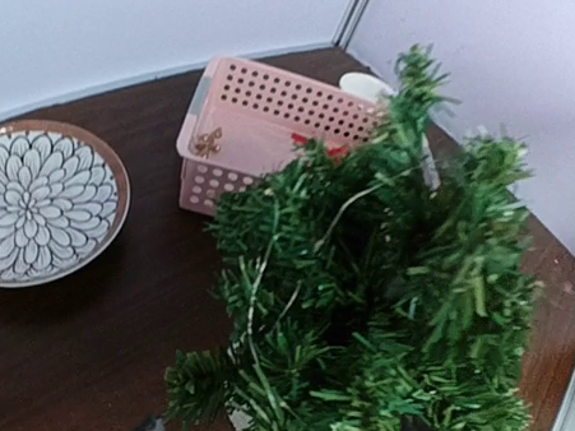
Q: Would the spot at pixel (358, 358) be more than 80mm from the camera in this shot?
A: Yes.
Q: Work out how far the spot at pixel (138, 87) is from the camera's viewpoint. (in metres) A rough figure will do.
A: ~0.55m.
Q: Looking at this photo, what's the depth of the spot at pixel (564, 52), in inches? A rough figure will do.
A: ~24in.
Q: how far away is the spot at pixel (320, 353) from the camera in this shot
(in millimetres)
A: ~157mm.
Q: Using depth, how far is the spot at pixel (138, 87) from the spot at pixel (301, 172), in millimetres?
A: ~446mm.
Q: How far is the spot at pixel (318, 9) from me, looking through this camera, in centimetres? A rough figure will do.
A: ~78cm.
